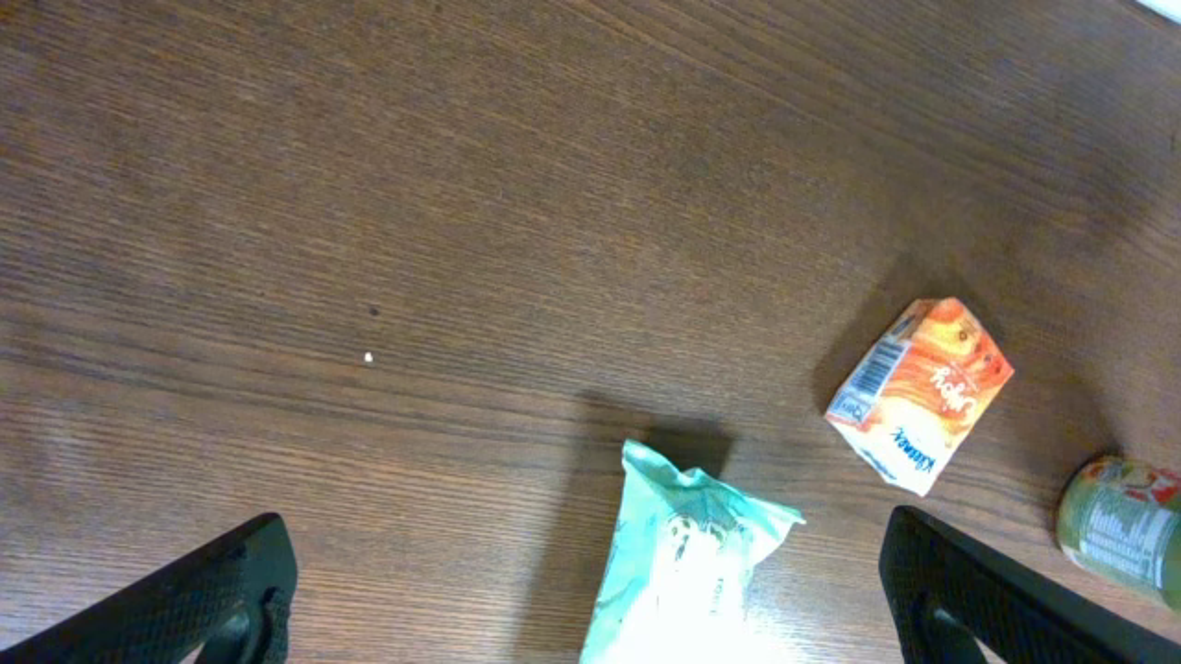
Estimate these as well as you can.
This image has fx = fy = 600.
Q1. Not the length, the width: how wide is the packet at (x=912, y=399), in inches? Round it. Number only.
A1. 2

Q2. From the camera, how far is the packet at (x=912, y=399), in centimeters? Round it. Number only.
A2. 26

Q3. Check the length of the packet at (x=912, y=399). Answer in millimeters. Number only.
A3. 80

